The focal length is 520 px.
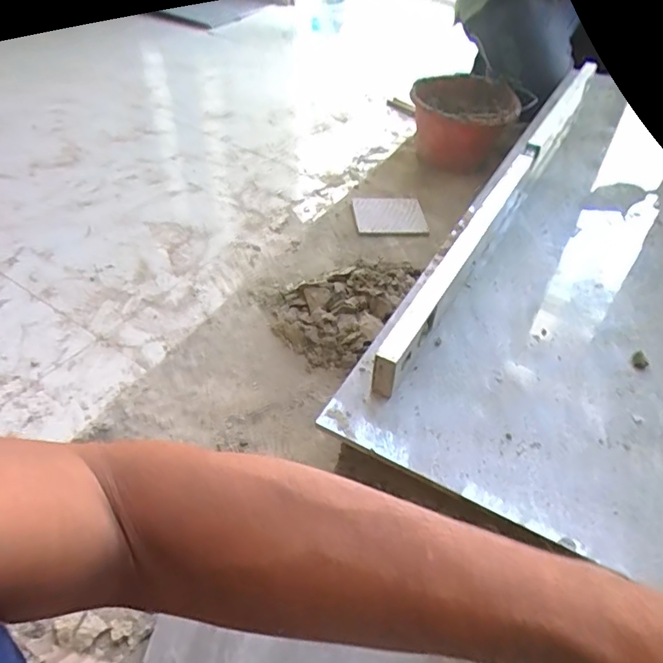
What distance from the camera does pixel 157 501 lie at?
0.805ft

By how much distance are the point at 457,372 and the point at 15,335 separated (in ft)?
2.993

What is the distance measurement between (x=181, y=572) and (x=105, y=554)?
0.038 meters

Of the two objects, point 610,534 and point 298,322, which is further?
point 298,322

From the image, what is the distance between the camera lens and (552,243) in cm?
67.3

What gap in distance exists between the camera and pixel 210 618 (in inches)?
10.41

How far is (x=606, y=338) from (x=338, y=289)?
0.417 m

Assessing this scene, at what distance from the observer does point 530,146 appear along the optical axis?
0.746 metres

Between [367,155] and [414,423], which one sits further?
[367,155]

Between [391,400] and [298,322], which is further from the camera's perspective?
[298,322]

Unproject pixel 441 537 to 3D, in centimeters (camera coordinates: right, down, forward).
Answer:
(5.2, 9.8, 24.3)

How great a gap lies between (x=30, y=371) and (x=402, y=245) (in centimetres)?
74.9

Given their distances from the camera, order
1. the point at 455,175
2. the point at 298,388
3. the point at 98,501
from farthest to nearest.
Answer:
the point at 455,175 → the point at 298,388 → the point at 98,501

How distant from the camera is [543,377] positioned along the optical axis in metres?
0.503

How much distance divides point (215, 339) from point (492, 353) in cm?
43.8

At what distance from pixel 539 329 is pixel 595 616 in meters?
0.370

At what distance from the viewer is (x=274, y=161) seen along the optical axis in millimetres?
1615

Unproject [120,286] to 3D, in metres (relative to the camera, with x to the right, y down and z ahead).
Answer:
(-0.473, -0.101, 1.155)

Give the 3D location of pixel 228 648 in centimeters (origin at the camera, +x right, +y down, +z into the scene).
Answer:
(-8.3, 25.5, 41.5)

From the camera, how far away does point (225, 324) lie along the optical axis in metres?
0.814

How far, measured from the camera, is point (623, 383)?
0.500 metres

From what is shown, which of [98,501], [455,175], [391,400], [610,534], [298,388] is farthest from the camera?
[455,175]

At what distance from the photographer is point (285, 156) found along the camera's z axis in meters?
1.634
